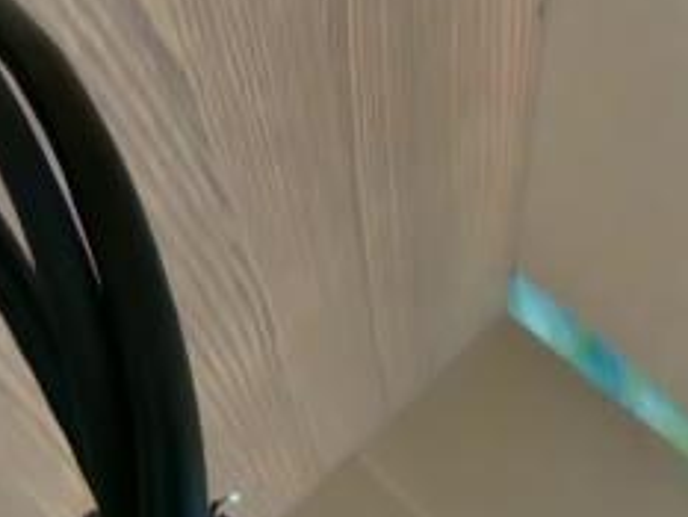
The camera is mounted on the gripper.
which of the spot at x=317, y=388 and the spot at x=320, y=60 does the camera see from farther away
[a] the spot at x=320, y=60
[b] the spot at x=317, y=388

b

Using depth, how far is the spot at x=317, y=388 from the spot at x=225, y=379?
[a] 34cm
[b] 15cm
[c] 22cm
[d] 10cm

b

Estimate depth: the spot at x=441, y=344.
[a] 53cm
[b] 94cm

b

what depth is the spot at x=565, y=500 at
[a] 93cm
[b] 43cm
[c] 20cm

a

what depth is the spot at x=240, y=166 at
[a] 492cm
[b] 50cm
[c] 229cm
[d] 107cm

b

What's the range from the camera to the spot at x=225, y=379?
[a] 43cm
[b] 28cm
[c] 18cm
[d] 65cm

d

From where this photo was taken, how far away is the spot at x=656, y=7?
[a] 23cm
[b] 37cm
[c] 58cm

c

Distance, the spot at x=441, y=344 to the spot at x=320, y=60?
[a] 19cm
[b] 50cm
[c] 30cm
[d] 11cm

b

